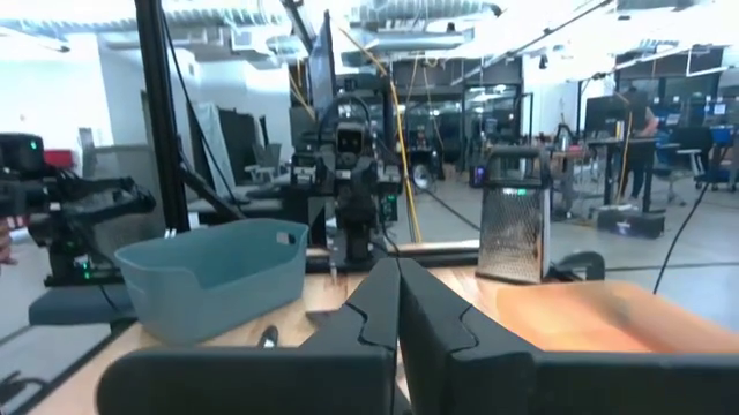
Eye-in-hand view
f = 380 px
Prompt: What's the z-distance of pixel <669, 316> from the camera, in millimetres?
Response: approx. 436 millimetres

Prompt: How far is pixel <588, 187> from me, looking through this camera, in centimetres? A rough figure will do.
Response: approx. 513 centimetres

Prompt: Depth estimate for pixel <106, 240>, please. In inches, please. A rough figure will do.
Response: approx. 32 inches

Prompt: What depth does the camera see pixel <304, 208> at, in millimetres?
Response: approx. 1283 millimetres

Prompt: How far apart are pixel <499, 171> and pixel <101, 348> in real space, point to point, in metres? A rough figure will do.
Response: approx. 0.69 metres

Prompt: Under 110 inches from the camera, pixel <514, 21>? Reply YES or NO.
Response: NO

